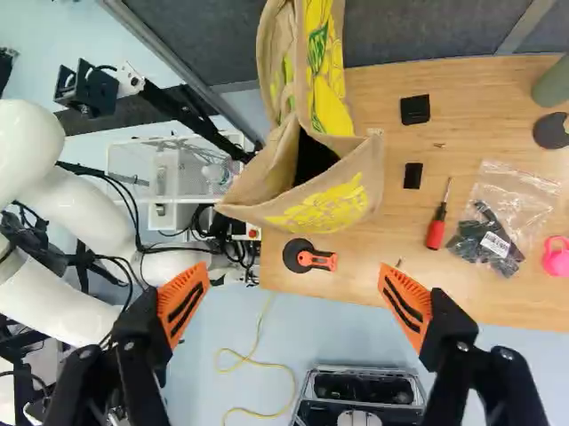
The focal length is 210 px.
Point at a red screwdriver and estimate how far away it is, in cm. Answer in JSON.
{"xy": [433, 240], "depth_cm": 47.5}
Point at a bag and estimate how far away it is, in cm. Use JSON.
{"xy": [299, 43], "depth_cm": 28.0}
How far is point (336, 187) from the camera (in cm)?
27.0
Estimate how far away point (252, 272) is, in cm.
93.5
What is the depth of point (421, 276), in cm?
50.0
